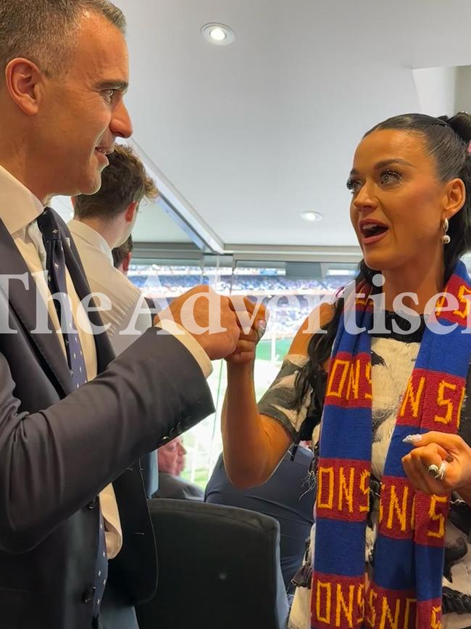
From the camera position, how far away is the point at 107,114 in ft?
2.84

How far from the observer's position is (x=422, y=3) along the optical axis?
1.75 metres

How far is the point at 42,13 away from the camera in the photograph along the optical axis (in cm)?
83

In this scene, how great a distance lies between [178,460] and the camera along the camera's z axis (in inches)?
106

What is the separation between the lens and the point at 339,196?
3.60m

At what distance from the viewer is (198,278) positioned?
208 inches

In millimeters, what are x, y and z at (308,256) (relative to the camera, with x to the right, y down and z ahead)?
(664, -529, 5074)

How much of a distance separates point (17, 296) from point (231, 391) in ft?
1.38

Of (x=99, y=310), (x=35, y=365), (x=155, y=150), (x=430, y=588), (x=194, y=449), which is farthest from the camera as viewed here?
(x=194, y=449)

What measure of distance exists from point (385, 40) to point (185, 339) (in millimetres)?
1712

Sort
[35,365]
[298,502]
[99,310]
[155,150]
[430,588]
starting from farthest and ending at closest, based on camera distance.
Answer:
1. [155,150]
2. [298,502]
3. [99,310]
4. [430,588]
5. [35,365]

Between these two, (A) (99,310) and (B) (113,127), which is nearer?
(B) (113,127)

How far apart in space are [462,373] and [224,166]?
2.50m

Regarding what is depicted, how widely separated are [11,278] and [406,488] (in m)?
0.68

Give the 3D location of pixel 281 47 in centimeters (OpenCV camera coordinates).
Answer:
(17, -98, 205)

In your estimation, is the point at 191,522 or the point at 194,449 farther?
the point at 194,449

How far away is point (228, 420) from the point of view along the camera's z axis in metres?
0.99

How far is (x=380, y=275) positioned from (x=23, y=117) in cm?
72

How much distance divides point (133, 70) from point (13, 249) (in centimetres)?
178

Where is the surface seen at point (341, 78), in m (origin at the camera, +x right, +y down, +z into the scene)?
(0.43, -0.95, 2.25)

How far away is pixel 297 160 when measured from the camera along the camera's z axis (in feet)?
10.1

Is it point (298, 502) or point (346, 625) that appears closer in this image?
point (346, 625)

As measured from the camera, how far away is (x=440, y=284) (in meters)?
1.09
